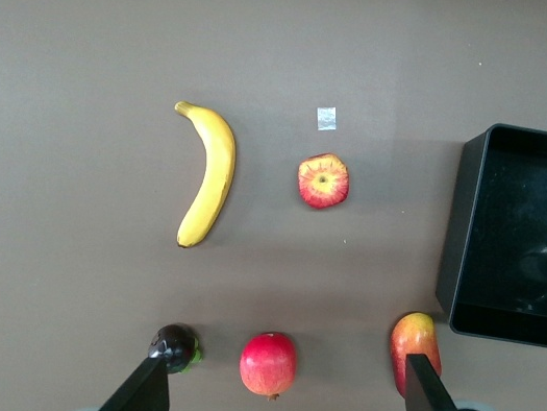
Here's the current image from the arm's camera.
What direction, left or right, puts the gripper in line with the elongated fruit seen at column 414, row 335? -> right
up/down in my cam frame to face the apple seen at column 322, row 173 -> up
Distance the end effector must still advance to draw even with the elongated fruit seen at column 414, row 335 (millimetres)? A rough figure will do. -> 357
